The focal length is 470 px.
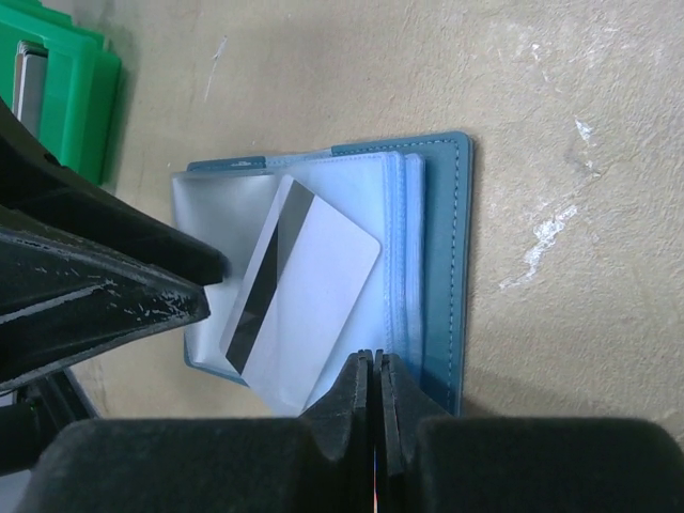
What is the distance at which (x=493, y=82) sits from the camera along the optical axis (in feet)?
0.44

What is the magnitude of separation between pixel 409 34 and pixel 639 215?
96mm

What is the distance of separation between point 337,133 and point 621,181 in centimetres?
10.7

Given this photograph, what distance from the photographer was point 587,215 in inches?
4.47

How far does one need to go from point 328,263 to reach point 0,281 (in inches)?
4.29

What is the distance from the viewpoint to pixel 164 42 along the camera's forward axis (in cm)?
29.9

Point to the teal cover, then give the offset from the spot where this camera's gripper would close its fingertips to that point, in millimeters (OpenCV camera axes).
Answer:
[445, 267], offset (21, -25, -7)

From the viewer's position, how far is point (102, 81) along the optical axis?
34.2 centimetres

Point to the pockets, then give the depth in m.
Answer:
[366, 312], 0.157 m

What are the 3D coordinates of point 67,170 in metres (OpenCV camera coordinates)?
(-0.113, -0.036, 0.202)

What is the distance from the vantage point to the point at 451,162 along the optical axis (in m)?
0.14

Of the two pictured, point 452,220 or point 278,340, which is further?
point 278,340

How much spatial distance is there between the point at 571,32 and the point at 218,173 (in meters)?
0.15

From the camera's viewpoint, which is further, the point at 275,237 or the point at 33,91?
the point at 33,91

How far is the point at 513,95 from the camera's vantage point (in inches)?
5.07

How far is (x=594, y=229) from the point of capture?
11.2cm

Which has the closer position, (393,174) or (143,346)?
(393,174)

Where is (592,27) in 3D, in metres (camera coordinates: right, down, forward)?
(0.064, -0.059, 0.113)

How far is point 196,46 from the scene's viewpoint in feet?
0.88
